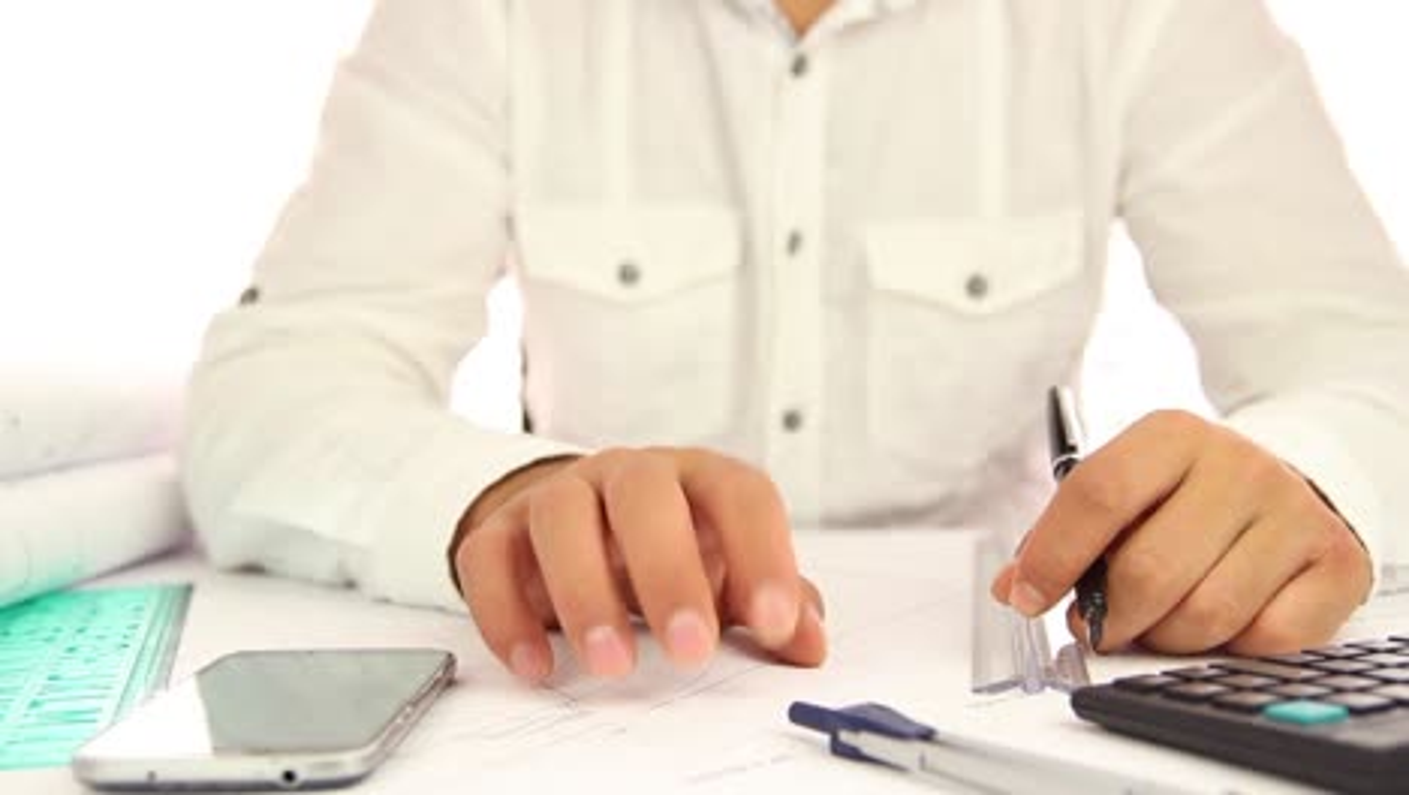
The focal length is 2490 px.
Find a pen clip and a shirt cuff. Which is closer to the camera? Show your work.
Pen clip: pixel (856, 724), depth ~ 67.2 cm
Shirt cuff: pixel (441, 510), depth ~ 92.0 cm
Compare the depths: 67.2 < 92.0
Closer: pen clip
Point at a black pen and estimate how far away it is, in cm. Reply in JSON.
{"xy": [1058, 468], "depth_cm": 87.7}
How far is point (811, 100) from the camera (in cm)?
119.8
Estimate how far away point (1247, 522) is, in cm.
78.2
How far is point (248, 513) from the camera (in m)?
1.004
